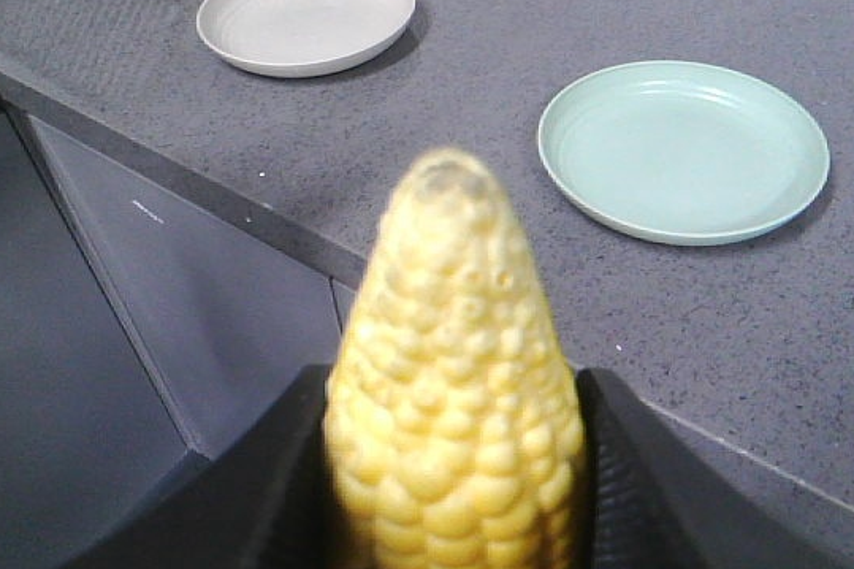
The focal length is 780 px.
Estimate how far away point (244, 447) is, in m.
0.089
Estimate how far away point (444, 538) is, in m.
0.093
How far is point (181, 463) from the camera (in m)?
1.238
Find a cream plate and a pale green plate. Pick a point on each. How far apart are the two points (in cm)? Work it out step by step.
Cream plate: at (316, 15), depth ≈ 75.3 cm
Pale green plate: at (675, 151), depth ≈ 57.9 cm
Offset across the image ≈ 33.2 cm
Depth offset = 75.3 − 57.9 = 17.4 cm
Distance = √(offset across the image² + depth offset²) = √(33.2² + 17.4²) = 37.5 cm
